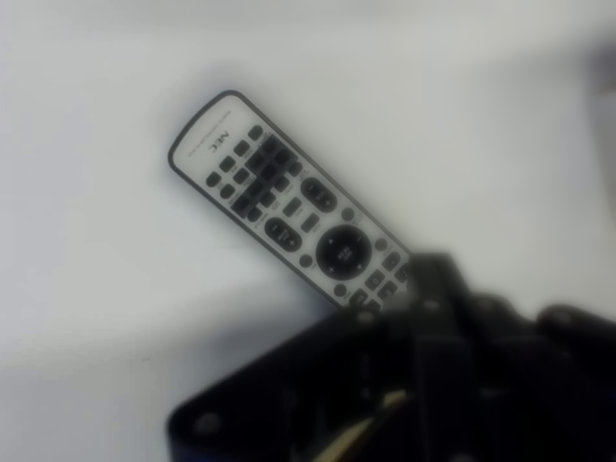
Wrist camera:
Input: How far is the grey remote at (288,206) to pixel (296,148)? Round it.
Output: Approximately 1 inch.
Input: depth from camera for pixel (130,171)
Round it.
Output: Approximately 10 inches.
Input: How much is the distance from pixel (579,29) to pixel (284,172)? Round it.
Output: Approximately 8 inches.
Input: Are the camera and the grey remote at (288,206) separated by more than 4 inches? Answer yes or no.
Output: Yes.
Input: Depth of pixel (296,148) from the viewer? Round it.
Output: Approximately 9 inches.
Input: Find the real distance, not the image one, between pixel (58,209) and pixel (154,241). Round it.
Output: Approximately 2 inches.
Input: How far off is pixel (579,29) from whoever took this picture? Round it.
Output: Approximately 10 inches.
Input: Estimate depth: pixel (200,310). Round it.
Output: Approximately 11 inches.
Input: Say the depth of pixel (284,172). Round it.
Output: Approximately 9 inches.
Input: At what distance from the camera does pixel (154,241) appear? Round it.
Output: Approximately 10 inches.
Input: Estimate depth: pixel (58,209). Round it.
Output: Approximately 10 inches.
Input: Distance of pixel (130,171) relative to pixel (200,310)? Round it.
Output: Approximately 3 inches.
